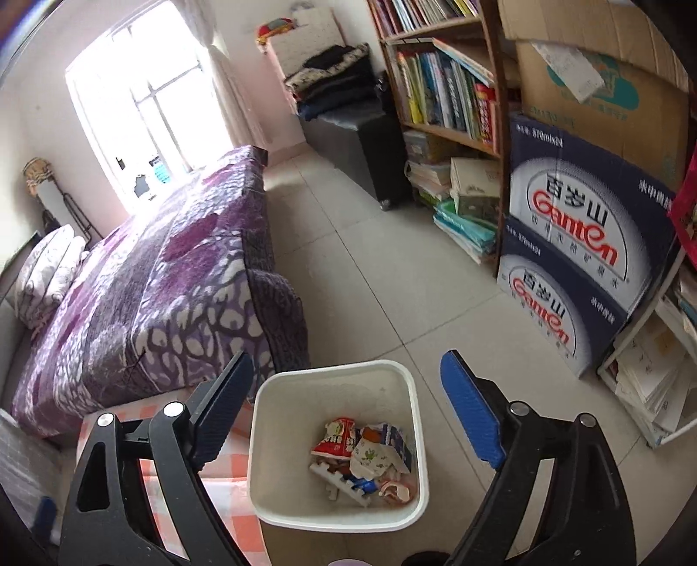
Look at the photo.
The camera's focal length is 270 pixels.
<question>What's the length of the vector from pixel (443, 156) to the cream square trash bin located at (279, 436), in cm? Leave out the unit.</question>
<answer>88.4</answer>
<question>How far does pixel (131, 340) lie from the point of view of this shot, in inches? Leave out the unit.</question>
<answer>15.4</answer>
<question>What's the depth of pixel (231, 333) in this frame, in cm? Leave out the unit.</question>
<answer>39.7</answer>
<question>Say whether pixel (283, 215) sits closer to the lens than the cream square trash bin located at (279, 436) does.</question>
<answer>no</answer>
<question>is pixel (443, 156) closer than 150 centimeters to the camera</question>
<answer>yes</answer>
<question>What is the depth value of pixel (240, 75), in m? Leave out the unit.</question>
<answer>1.507</answer>
